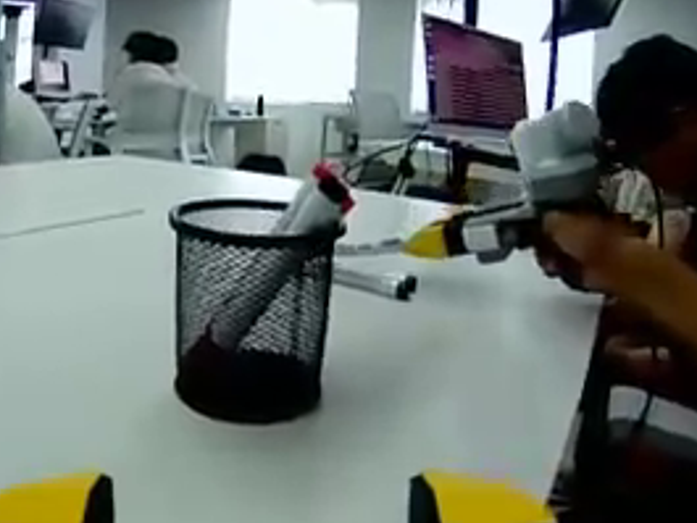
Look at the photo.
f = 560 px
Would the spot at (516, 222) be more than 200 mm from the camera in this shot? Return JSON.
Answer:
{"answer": true}
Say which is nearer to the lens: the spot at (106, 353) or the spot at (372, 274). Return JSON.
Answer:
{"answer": "spot at (106, 353)"}
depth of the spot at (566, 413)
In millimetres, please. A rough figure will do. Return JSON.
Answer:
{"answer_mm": 307}
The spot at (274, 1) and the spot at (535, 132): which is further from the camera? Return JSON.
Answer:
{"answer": "spot at (274, 1)"}
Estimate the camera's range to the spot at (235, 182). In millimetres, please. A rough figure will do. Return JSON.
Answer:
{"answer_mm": 1005}
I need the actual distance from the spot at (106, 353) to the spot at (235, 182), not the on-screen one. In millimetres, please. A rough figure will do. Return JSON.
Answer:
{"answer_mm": 719}
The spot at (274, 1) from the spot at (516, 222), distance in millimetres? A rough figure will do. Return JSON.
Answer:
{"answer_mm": 5653}
